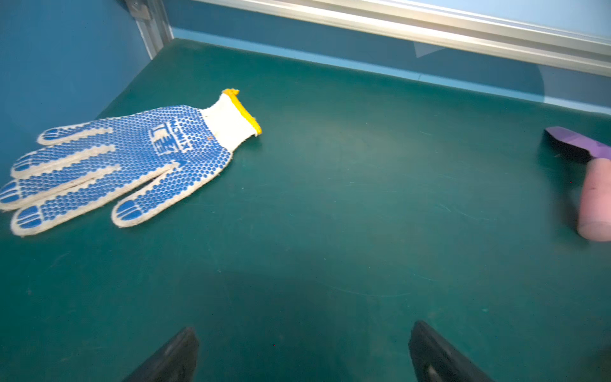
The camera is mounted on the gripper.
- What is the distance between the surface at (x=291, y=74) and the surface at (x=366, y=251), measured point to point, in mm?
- 258 mm
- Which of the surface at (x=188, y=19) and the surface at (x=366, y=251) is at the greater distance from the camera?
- the surface at (x=188, y=19)
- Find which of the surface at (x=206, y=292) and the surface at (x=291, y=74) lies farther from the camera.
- the surface at (x=291, y=74)
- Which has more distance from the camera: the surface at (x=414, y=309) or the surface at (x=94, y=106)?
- the surface at (x=94, y=106)
